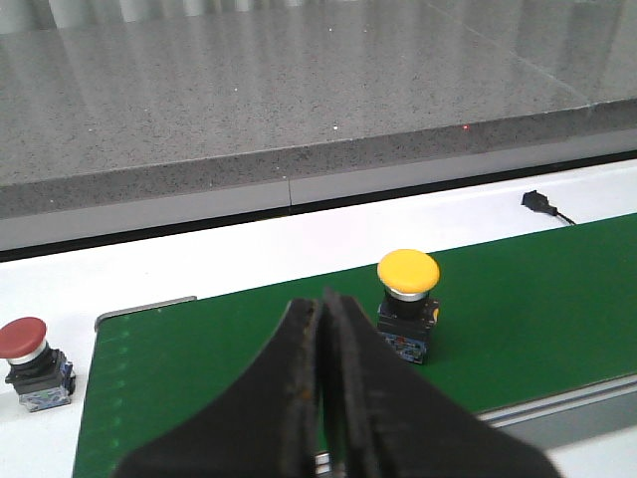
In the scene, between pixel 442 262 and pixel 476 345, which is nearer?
pixel 476 345

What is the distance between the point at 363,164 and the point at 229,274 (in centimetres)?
20.2

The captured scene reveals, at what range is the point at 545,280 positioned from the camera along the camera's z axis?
1.297 feet

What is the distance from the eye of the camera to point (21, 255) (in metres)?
0.57

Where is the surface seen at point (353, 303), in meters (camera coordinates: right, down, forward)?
(0.008, 0.020, 0.113)

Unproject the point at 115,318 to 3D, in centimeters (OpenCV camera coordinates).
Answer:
(-16.1, 8.0, 38.8)

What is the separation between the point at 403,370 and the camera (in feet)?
0.27

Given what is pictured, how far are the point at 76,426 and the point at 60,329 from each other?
0.12 m

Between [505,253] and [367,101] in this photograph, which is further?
[367,101]

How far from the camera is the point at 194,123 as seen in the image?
608 millimetres

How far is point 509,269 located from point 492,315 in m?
0.06

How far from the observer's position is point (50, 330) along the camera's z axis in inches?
18.74

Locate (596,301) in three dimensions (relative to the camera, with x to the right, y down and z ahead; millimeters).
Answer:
(211, 64, 374)

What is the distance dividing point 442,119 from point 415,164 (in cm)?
6.3

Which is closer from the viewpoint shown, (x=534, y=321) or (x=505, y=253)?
(x=534, y=321)

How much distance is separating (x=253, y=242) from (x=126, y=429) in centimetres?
28.2

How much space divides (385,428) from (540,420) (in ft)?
1.01

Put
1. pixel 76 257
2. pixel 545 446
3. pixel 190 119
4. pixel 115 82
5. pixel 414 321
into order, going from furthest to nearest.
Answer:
pixel 115 82 > pixel 190 119 > pixel 76 257 > pixel 545 446 > pixel 414 321

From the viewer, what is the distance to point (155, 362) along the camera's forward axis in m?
0.35

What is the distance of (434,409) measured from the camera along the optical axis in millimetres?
70

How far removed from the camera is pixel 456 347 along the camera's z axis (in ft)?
1.14

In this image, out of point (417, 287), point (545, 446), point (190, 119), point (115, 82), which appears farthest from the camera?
point (115, 82)

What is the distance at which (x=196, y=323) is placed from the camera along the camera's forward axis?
37.9cm
